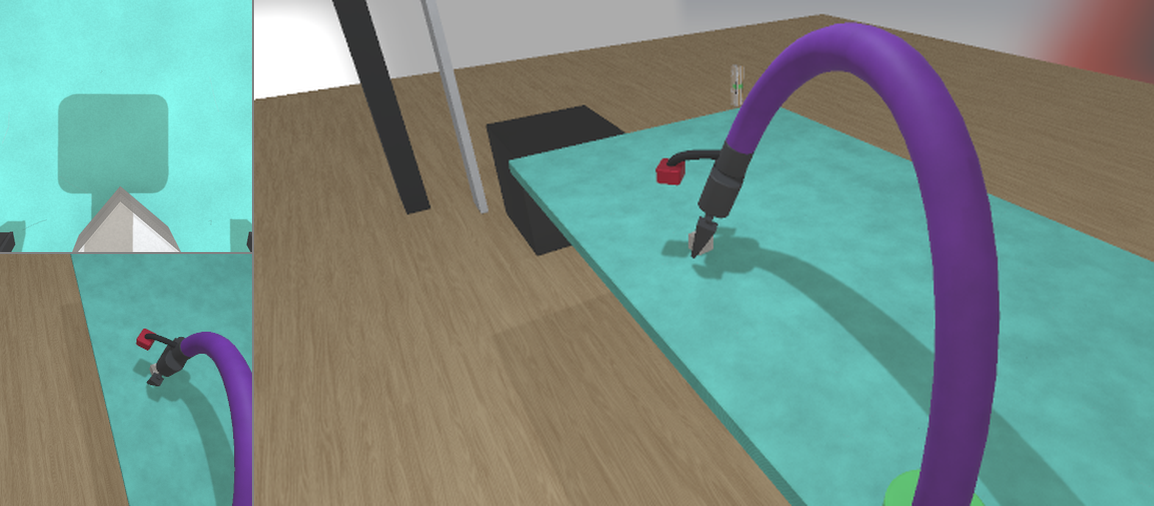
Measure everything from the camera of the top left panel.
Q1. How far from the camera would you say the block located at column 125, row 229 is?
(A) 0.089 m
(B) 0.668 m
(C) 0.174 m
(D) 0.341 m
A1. (A)

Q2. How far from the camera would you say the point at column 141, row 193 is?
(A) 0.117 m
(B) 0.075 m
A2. (A)

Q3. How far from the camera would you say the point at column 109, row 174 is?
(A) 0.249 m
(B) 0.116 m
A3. (B)

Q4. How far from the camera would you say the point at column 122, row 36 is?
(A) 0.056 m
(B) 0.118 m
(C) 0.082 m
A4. (B)

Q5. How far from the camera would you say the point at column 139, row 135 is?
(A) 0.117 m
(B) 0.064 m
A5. (A)

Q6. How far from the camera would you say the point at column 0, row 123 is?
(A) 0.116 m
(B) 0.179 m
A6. (A)

